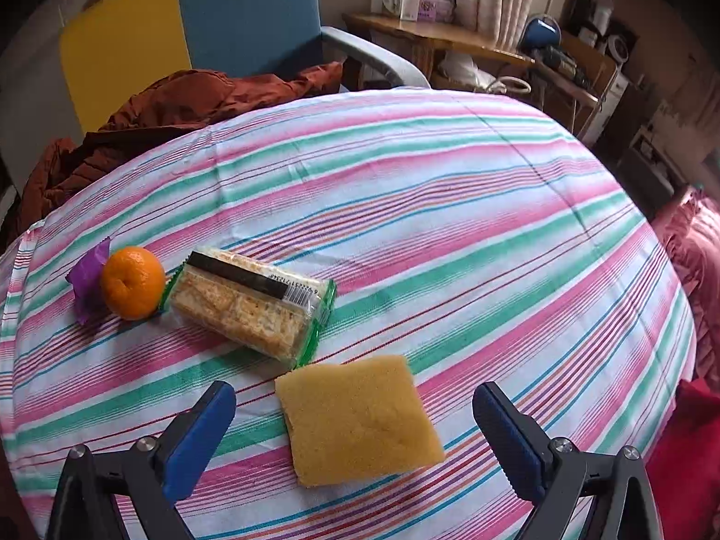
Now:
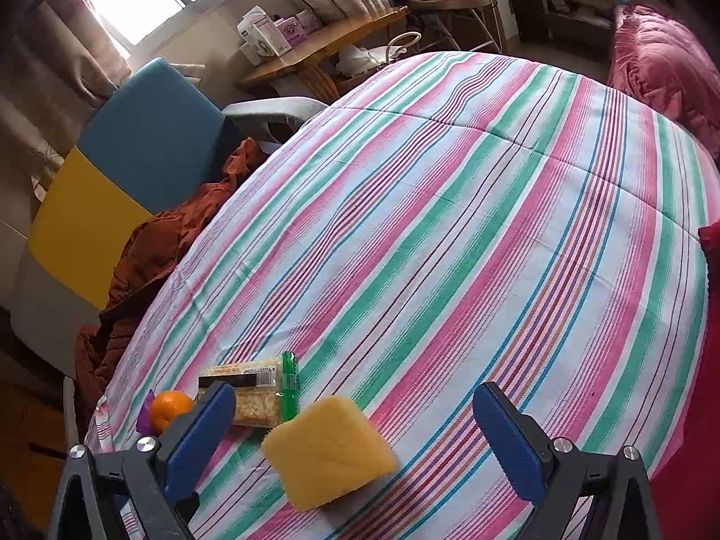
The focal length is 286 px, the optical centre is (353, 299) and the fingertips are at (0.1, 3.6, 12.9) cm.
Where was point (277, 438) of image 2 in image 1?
[313, 379]
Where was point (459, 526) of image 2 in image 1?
[448, 534]
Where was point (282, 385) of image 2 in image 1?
[315, 315]
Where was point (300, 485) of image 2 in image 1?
[322, 447]
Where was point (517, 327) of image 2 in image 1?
[549, 372]
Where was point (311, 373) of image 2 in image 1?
[348, 317]
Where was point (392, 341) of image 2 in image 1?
[449, 329]
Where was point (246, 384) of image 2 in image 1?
[266, 290]
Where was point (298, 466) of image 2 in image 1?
[330, 423]
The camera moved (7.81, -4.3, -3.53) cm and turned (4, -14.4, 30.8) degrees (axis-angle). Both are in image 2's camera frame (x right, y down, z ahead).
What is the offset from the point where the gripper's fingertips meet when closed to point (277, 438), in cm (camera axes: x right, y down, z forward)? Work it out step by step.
In image 1: (313, 379)
Lens distortion: large, but it has little effect on this depth
Corrected for the turn = (313, 379) rotated by (-4, 14.4, -30.8) degrees = (436, 392)
Shift in x = 436 − 277 = 159 px
Pixels from centre = 436 − 353 = 83 px
Depth = (focal length × move right − pixels from centre × move ahead) ÷ shift = (286 × 7.81 − 83 × (-3.53)) ÷ 159 = (2233.66 − (-292.99)) ÷ 159 = 2526.65 ÷ 159 = 15.9 cm
Right of the camera ≈ -4.7 cm
Down from the camera ≈ 8.7 cm
From the fingertips = (right, down, depth) − fingertips = (-4.7, 8.7, 15.9) − (0.1, 3.6, 12.9) = (-4.8, 5.1, 3.0) cm
Would the fingertips close on that exact spot? no
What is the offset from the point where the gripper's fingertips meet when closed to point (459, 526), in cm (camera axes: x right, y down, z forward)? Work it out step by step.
In image 1: (448, 534)
Lens distortion: too large to triangulate
Depth by eye ≈ 11.6 cm
Right of the camera ≈ 6.1 cm
Down from the camera ≈ 13.1 cm
From the fingertips = (right, down, depth) − fingertips = (6.1, 13.1, 11.6) − (0.1, 3.6, 12.9) = (6.0, 9.5, -1.3) cm
Would the fingertips close on that exact spot? no
